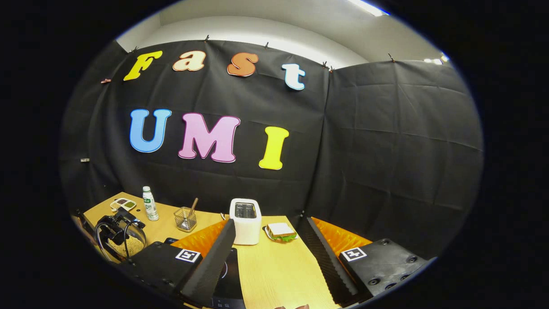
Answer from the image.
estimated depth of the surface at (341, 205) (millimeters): 832
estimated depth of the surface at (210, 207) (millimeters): 849
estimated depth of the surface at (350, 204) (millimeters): 778
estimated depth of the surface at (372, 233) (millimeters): 594
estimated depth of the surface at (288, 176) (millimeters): 1009
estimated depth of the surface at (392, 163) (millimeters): 624
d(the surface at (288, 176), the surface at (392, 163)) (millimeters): 707
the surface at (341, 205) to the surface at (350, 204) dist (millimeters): 75
